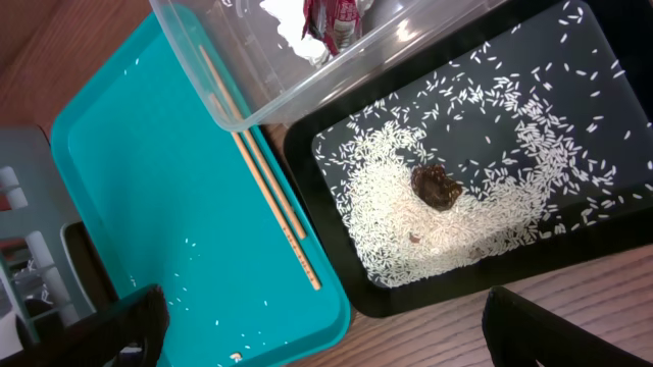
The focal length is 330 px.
The approach-axis offset between the TCP and the black tray near (622, 233) is 129mm.
Depth-wise, along the approach, the teal tray near (187, 234) lies in front of the fingers by 265mm.
Depth-wise, along the approach, the thin wooden chopstick near (259, 157) lies in front of the fingers by 253mm.
For alignment with the teal tray near (187, 234), the direction of travel is left.
Relative to the jaws, the side-to-side position of the thin wooden chopstick near (259, 157) is 69mm to the left.
